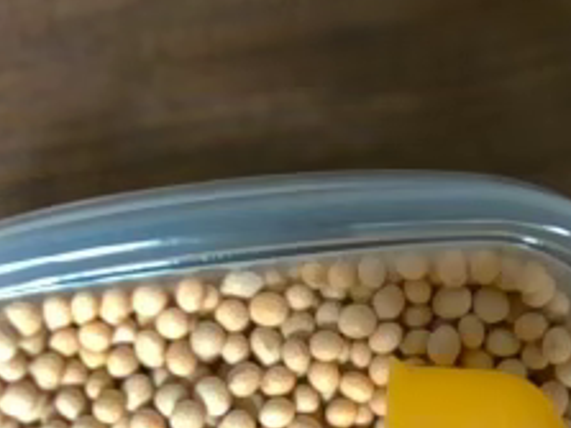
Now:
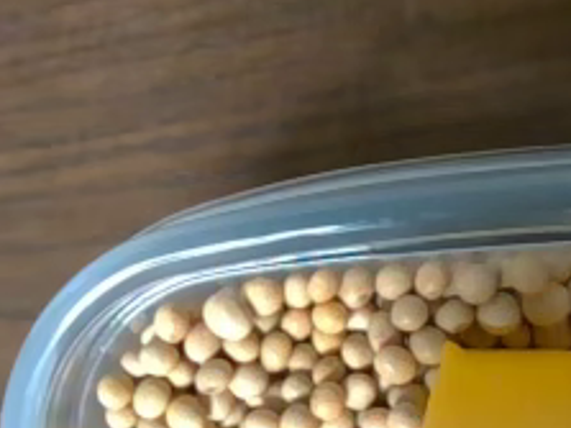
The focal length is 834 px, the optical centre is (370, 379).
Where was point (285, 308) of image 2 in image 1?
[46, 328]
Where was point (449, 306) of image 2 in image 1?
[205, 316]
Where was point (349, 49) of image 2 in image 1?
[92, 82]
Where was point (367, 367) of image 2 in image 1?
[137, 373]
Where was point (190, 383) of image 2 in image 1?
out of view
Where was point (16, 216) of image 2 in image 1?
out of view
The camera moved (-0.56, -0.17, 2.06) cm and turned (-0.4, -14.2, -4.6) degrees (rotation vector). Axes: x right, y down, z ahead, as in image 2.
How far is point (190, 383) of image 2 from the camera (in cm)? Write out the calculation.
Match in image 1: out of view, so can't triangulate
Depth by eye ≈ 14.1 cm
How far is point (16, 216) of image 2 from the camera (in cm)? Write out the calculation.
Match in image 1: out of view, so can't triangulate
Depth by eye ≈ 20.6 cm
